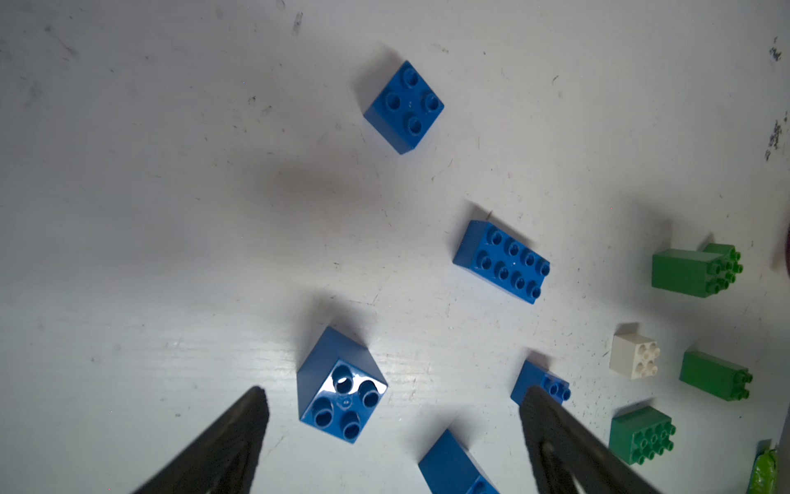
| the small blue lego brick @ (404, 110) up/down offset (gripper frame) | Up by 3.1 in |
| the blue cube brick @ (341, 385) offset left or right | Left by 1.0 in |
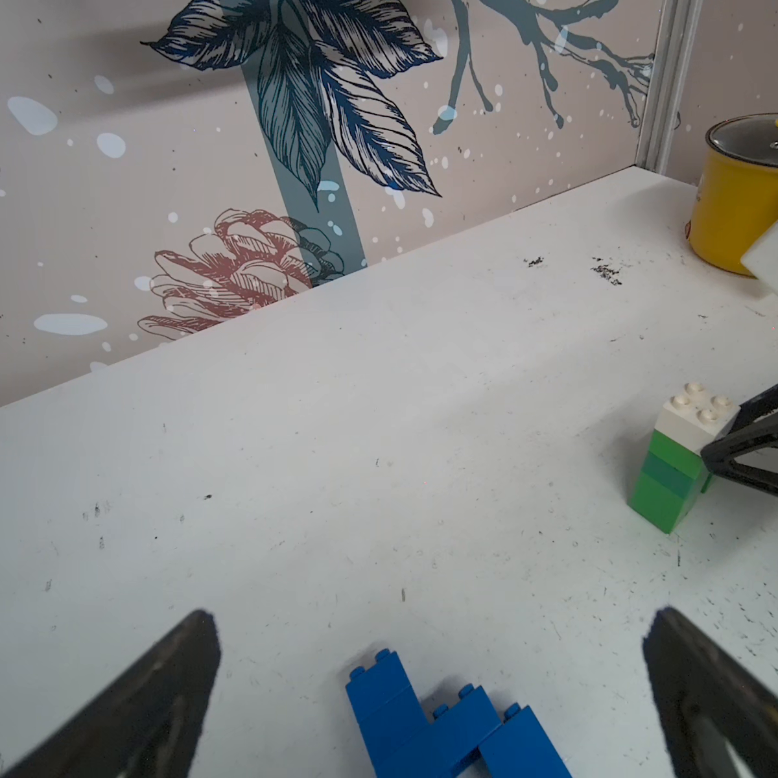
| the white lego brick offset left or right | Right by 6.3 in |
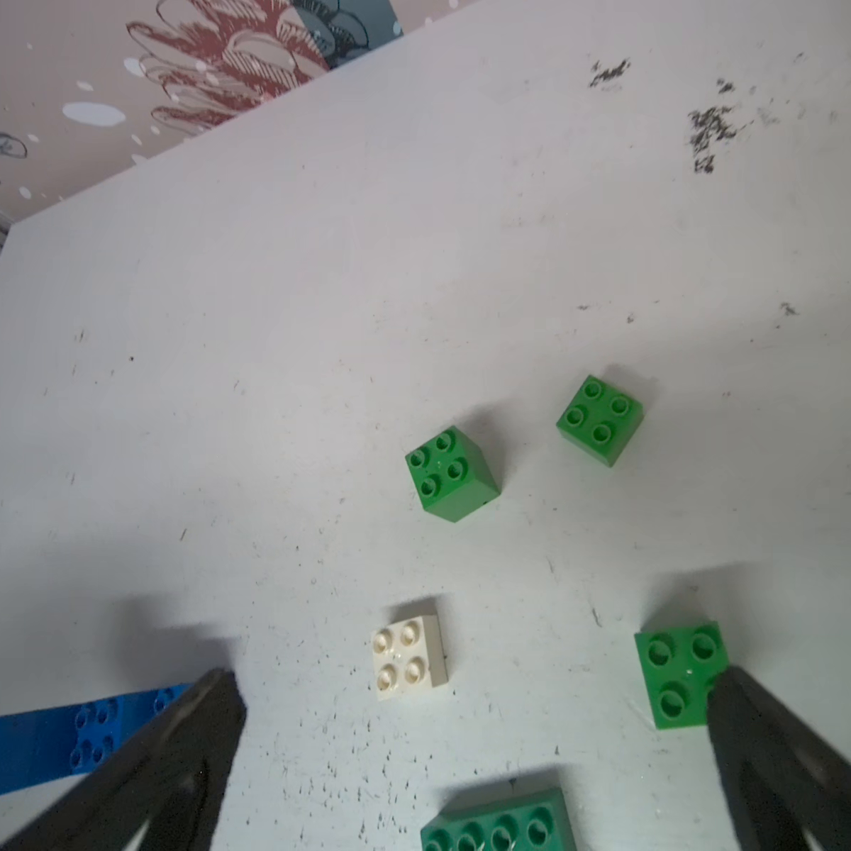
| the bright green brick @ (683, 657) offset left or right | Right by 3.1 in |
